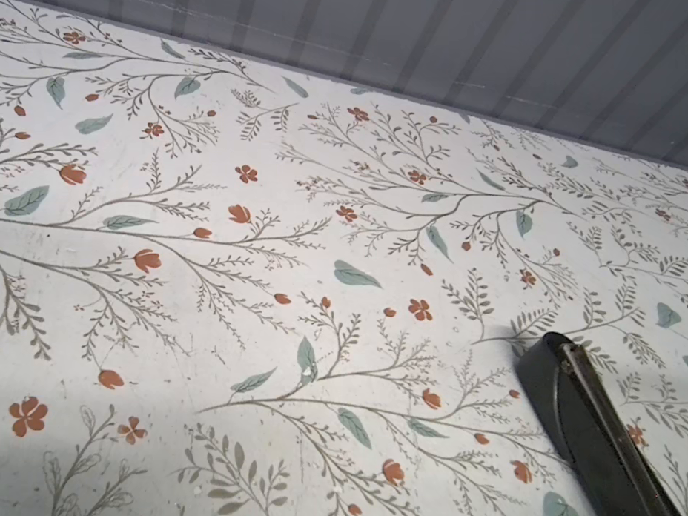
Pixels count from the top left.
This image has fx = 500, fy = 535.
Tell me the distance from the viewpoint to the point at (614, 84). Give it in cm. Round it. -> Estimated at 62 centimeters.
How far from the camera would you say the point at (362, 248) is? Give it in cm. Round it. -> Roughly 35 centimeters from the viewpoint.
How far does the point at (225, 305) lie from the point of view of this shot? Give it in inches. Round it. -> I'd estimate 11 inches.
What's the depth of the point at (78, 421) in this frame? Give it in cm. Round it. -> It's about 19 centimeters away.
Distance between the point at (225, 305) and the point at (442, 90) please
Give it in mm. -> Approximately 386 millimeters.
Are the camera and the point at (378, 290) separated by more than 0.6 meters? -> no
